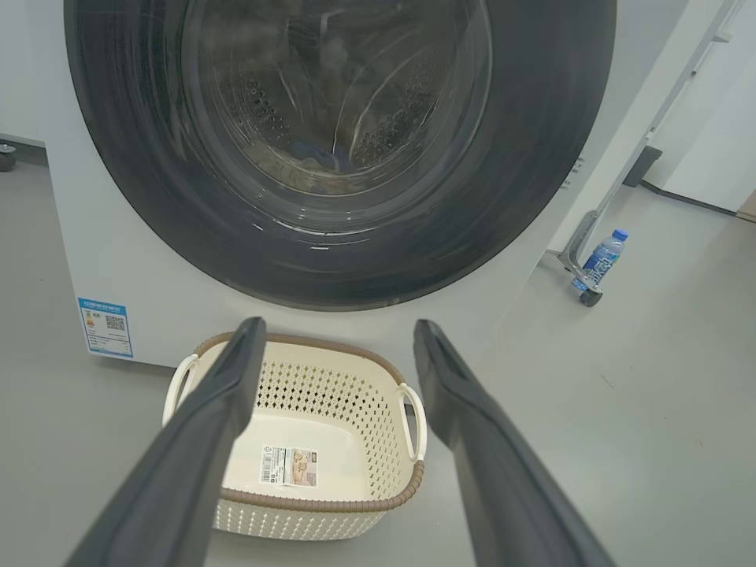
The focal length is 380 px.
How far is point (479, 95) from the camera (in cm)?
37.9
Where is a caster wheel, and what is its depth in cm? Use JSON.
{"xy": [1, 160], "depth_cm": 98.6}
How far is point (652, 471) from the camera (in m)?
0.671
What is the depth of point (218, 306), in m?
0.520
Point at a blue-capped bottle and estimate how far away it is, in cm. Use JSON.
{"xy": [602, 258], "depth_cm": 117.2}
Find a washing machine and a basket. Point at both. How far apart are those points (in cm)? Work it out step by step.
Washing machine: pixel (316, 148), depth: about 44.3 cm
Basket: pixel (326, 461), depth: about 54.6 cm
Difference in the image plane: about 41.4 cm
Depth difference = 54.6 - 44.3 = 10.3 cm
Total distance = sqrt(difference in the image plane^2 + depth difference^2) = sqrt(41.4^2 + 10.3^2) = 42.7 cm
